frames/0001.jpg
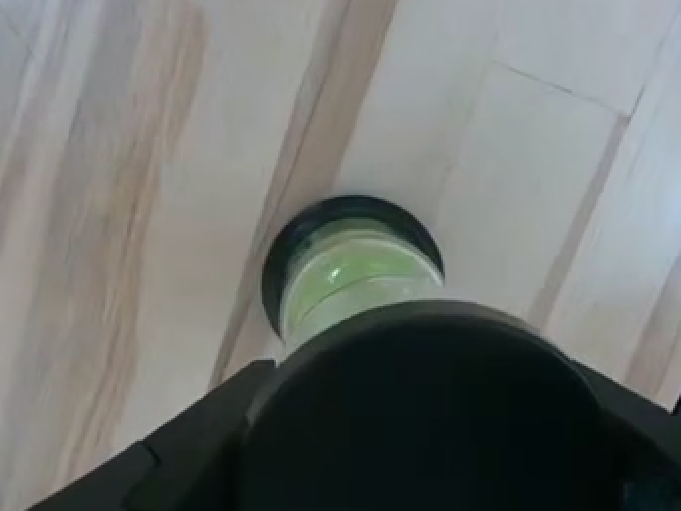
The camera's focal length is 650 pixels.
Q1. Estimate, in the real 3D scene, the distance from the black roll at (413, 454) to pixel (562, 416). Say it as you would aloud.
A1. Two centimetres.

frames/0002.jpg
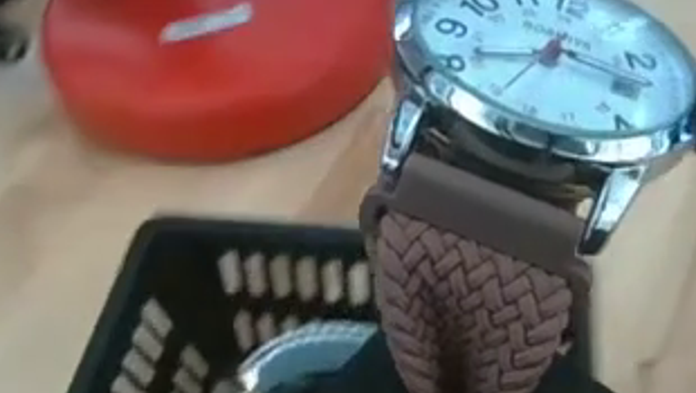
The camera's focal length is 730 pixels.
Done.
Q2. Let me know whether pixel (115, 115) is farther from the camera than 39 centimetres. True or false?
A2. False.

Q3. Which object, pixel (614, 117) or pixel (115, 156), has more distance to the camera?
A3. Pixel (115, 156).

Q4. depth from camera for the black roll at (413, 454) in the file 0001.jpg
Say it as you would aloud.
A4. Eight centimetres.

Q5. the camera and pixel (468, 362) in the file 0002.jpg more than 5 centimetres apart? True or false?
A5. True.

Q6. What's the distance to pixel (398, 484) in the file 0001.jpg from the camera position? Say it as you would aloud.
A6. Eight centimetres.

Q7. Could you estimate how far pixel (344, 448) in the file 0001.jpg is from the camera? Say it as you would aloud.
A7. Seven centimetres.

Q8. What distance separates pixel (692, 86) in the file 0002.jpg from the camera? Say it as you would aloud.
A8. Seven centimetres.

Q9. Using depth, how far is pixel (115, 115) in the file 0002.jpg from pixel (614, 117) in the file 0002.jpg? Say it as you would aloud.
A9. Twenty-three centimetres.

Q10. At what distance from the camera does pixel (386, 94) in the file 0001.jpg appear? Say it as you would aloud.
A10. Sixteen centimetres.

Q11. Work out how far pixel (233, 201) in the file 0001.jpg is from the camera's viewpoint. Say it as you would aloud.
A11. Sixteen centimetres.

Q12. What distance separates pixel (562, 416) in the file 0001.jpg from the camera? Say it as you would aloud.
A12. Eight centimetres.

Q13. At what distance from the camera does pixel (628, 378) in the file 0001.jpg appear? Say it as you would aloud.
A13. Nineteen centimetres.

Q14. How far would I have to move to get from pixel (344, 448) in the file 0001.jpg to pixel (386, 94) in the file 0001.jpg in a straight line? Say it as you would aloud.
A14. Eleven centimetres.

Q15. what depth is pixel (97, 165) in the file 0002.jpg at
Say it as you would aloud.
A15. Twenty-eight centimetres.

